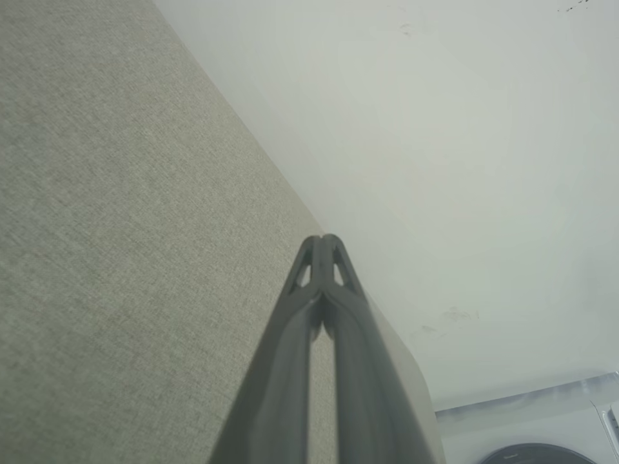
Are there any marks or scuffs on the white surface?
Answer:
Yes, the white surface has some marks on it.
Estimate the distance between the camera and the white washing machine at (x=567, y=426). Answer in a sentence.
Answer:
The depth is 888 mm.
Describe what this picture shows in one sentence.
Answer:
A grey gripper points up over a textured grey-beige surface beside a scuffed white wall, with part of a white appliance with a dark round front in the lower right corner.
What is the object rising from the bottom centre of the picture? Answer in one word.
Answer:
Gripper
